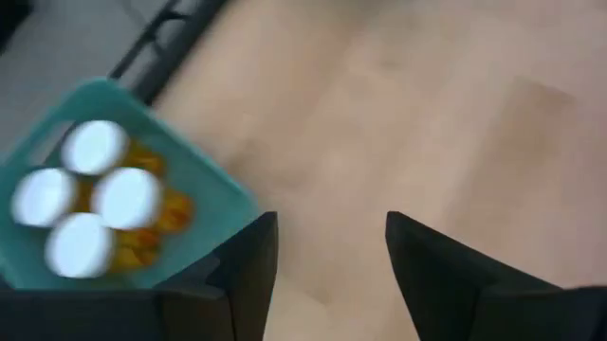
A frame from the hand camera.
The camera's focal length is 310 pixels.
Operator: The teal bin near column 100, row 100 would vanish from the frame earliest under a pan in which direction, right or left?
Robot: right
Operator: Suppose the picture is shown in a mirror. Does the teal bin near column 100, row 100 then appear on the right?
Robot: yes
Operator: Panning which way, left or right, would be a mistake if you want the round white cap near column 79, row 252 centred in the shot?
Robot: right
